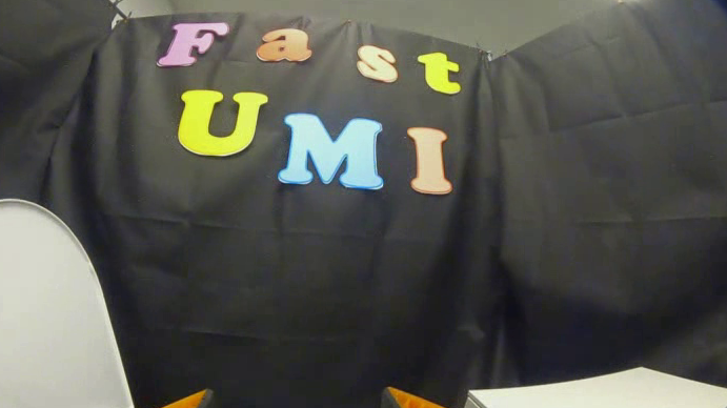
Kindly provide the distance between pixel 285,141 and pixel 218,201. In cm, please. 33.5
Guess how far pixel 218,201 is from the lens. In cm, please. 105.8
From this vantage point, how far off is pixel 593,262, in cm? 88.9
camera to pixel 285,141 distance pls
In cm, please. 117.2
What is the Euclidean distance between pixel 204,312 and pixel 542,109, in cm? 150.7
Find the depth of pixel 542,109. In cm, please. 120.2
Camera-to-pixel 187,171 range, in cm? 105.1
